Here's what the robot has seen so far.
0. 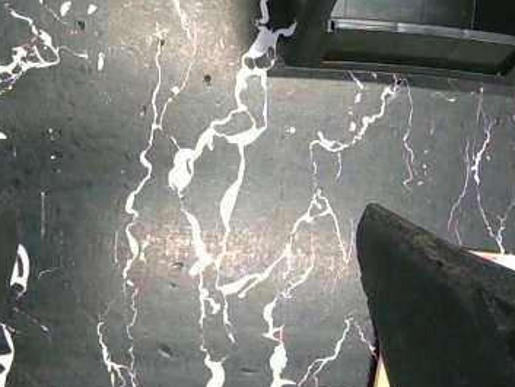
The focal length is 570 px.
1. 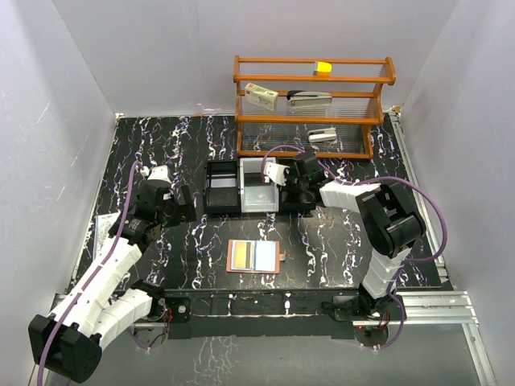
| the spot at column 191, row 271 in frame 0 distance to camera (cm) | 28.3 |
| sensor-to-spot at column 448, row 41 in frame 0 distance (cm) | 25.2 |
